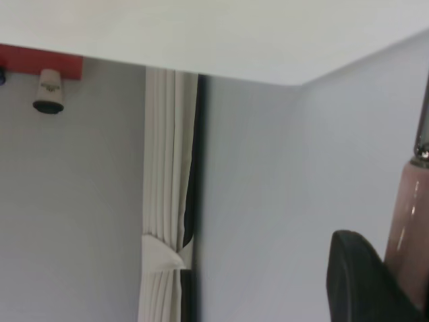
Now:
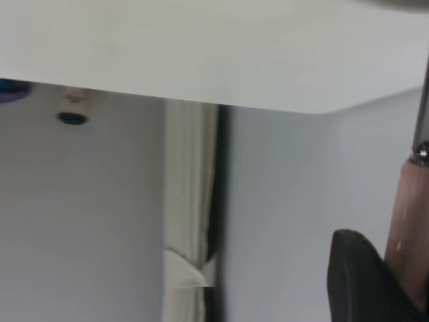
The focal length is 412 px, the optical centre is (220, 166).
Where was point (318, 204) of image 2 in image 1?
[295, 171]
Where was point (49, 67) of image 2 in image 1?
[45, 26]
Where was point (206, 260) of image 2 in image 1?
[183, 244]
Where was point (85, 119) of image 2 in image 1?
[60, 108]
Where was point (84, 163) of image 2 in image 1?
[60, 152]
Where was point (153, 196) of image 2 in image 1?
[130, 185]
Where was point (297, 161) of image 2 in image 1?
[274, 134]
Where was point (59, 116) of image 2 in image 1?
[35, 105]
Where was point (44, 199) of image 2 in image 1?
[19, 187]
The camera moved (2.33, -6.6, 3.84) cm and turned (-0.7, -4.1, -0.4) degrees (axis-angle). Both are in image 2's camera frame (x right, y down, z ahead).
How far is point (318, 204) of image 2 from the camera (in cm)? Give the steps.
In image 1: (295, 171)
Lens distortion: small
Corrected for the turn = (295, 171) rotated by (0.7, 4.1, 0.4) degrees = (326, 167)
Shift in y = 167 − 204 = -37 px
Pixels from centre = 167 − 166 = 1 px
Depth = (focal length × move down − pixels from centre × move ahead) ÷ shift = (412 × (-6.6) − 1 × 3.84) ÷ (-37) = (-2719.2 − 3.84) ÷ (-37) = -2723.04 ÷ (-37) = 73.6 cm
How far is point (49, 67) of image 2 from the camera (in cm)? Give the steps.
In image 1: (45, 26)
Lens distortion: small
Corrected for the turn = (45, 26) rotated by (0.7, 4.1, 0.4) degrees = (79, 23)
Shift in y = 23 − 67 = -44 px
Pixels from centre = 23 − 166 = -143 px
Depth = (focal length × move down − pixels from centre × move ahead) ÷ shift = (412 × (-6.6) − (-143) × 3.84) ÷ (-44) = (-2719.2 − (-549.12)) ÷ (-44) = -2170.08 ÷ (-44) = 49.3 cm
